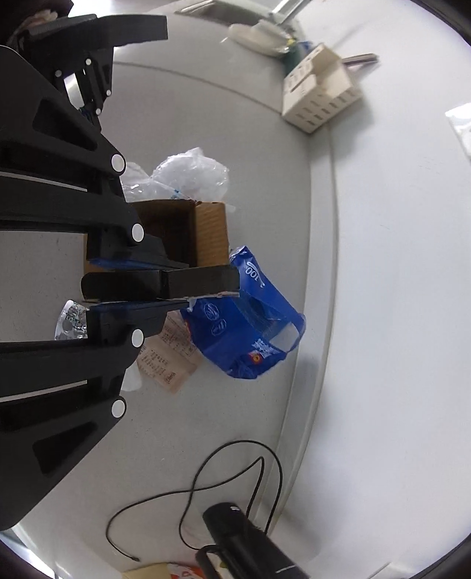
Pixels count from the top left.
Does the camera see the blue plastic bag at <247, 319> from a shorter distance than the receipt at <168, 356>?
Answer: Yes.
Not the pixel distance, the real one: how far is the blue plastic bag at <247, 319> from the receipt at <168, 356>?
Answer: 10.1 centimeters.
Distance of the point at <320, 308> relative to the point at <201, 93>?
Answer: 39.9 centimeters.
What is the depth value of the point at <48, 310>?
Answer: 18.3 centimeters.
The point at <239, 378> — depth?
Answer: 27.5 centimeters.
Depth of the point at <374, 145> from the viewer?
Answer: 24.0 centimeters.
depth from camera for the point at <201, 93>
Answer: 27.8 centimeters.
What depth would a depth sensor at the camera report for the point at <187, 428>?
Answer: 24.0 centimeters.
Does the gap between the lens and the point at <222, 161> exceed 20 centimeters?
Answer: Yes.
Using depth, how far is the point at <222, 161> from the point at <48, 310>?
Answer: 29.0 centimeters.
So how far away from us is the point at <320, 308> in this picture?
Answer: 29.8 centimeters.
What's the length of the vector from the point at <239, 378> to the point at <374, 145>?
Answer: 38.4 centimeters.
